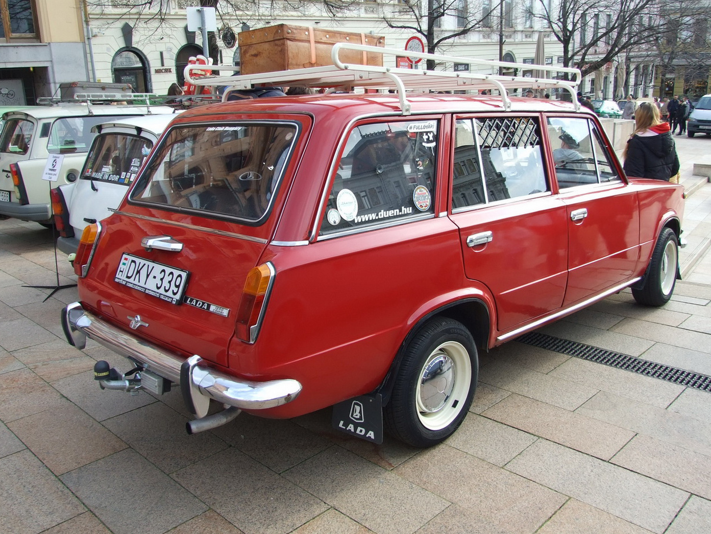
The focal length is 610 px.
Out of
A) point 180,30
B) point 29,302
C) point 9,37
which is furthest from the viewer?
point 180,30

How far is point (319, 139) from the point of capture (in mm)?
2858

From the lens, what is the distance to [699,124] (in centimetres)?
2637

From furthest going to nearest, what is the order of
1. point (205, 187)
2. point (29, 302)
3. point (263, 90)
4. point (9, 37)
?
point (9, 37), point (29, 302), point (263, 90), point (205, 187)

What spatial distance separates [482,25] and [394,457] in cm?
3705

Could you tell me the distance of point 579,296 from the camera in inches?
169

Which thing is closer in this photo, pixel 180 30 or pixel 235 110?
pixel 235 110

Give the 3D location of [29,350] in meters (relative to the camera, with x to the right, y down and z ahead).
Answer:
(-2.56, 0.66, 4.89)

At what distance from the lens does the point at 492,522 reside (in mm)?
2783

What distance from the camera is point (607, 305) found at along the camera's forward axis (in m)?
5.72

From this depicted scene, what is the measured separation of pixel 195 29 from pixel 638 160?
7.03 metres

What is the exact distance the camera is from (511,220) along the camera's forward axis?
357 cm

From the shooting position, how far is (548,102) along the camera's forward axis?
434 cm

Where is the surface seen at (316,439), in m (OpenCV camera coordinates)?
(-0.22, 1.00, 3.54)

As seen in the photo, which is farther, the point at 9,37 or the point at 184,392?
the point at 9,37

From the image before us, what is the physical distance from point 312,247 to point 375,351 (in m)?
0.61

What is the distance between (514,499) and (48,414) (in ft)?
9.34

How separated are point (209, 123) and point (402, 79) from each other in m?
1.69

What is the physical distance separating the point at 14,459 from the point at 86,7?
23.5 metres

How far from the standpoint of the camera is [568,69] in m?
4.46

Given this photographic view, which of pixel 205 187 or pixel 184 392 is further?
pixel 205 187

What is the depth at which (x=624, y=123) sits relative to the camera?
55.6 feet

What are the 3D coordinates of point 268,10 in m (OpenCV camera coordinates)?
(-3.87, -11.43, 27.05)
